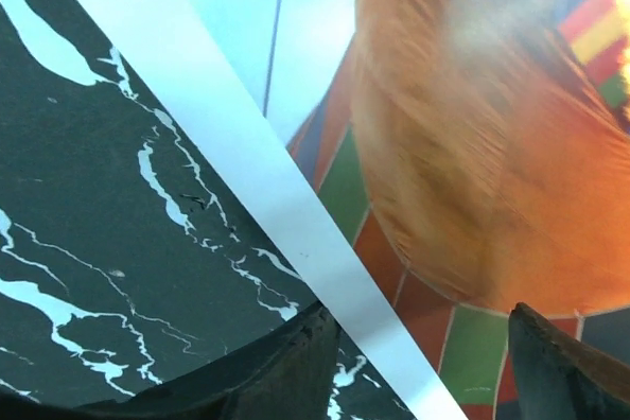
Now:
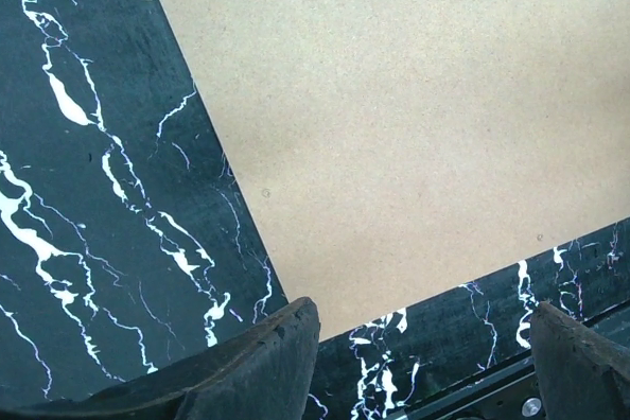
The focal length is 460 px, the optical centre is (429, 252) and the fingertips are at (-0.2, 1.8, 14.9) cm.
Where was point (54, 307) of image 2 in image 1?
[93, 380]
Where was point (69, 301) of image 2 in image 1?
[116, 375]
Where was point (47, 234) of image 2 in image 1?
[57, 288]
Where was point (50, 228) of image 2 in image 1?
[60, 279]
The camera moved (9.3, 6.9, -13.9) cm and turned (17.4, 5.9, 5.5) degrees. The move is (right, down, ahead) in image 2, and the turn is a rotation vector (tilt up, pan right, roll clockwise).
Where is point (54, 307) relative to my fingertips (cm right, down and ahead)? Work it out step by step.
In image 1: (93, 380)
Lens distortion: small
With the camera's turn undone = (93, 380) rotated by (-17.4, -5.9, -5.5) degrees = (-29, 619)
Disparity in y = 619 − 307 = 312 px
Pixels from centre = 619 − 252 = 367 px
Depth = (focal length × move down − pixels from centre × move ahead) ÷ disparity = (460 × 6.9 − 367 × (-13.9)) ÷ 312 = (3174 − (-5101.3)) ÷ 312 = 8275.3 ÷ 312 = 26.5 cm
Right of the camera ≈ -22.0 cm
Down from the camera ≈ 3.2 cm
Offset = (right, down, depth) − fingertips = (-22.0, 3.2, 26.5) − (-0.2, 1.8, 14.9) = (-21.8, 1.4, 11.6) cm
Between the fingers? no
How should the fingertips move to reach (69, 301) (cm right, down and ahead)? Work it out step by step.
In image 1: (116, 375)
Lens distortion: small
With the camera's turn undone = (116, 375) rotated by (-17.4, -5.9, -5.5) degrees = (4, 607)
Disparity in y = 607 − 301 = 306 px
Pixels from centre = 607 − 252 = 355 px
Depth = (focal length × move down − pixels from centre × move ahead) ÷ disparity = (460 × 6.9 − 355 × (-13.9)) ÷ 306 = (3174 − (-4934.5)) ÷ 306 = 8108.5 ÷ 306 = 26.5 cm
Right of the camera ≈ -21.1 cm
Down from the camera ≈ 2.9 cm
Offset = (right, down, depth) − fingertips = (-21.1, 2.9, 26.5) − (-0.2, 1.8, 14.9) = (-20.9, 1.1, 11.6) cm
Between the fingers? no
